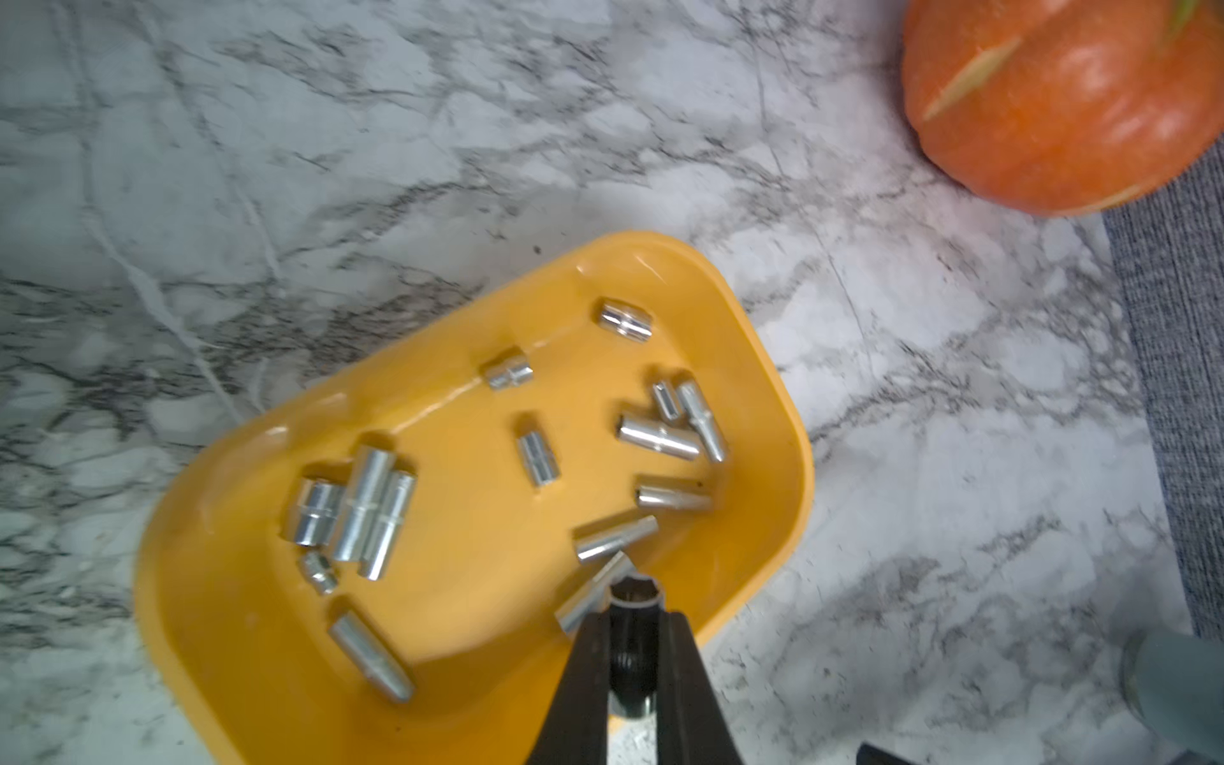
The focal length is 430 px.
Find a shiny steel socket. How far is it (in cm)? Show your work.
Pixel: (350, 633)
Edges: (337, 619), (408, 699)
Apparent size = √((408 - 337)² + (699 - 619)²) = 107 px
True size ≈ 4.7 cm
Distance from the camera = focal length × true size / apparent size = 430 × 4.7 / 107 = 18.9 cm
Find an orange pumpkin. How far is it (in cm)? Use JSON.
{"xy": [1064, 99], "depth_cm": 24.6}
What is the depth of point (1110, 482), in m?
0.371
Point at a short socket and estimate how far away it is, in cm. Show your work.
Pixel: (626, 320)
Edges: (600, 310), (651, 330)
Apparent size = √((651 - 600)² + (330 - 310)²) = 55 px
True size ≈ 3.0 cm
Distance from the camera = focal length × true size / apparent size = 430 × 3.0 / 55 = 23.5 cm
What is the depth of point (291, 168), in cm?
20.3
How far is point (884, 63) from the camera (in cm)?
32.9
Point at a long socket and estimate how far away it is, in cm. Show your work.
Pixel: (609, 540)
Edges: (576, 552), (658, 525)
Apparent size = √((658 - 576)² + (552 - 525)²) = 86 px
True size ≈ 4.7 cm
Distance from the camera = focal length × true size / apparent size = 430 × 4.7 / 86 = 23.5 cm
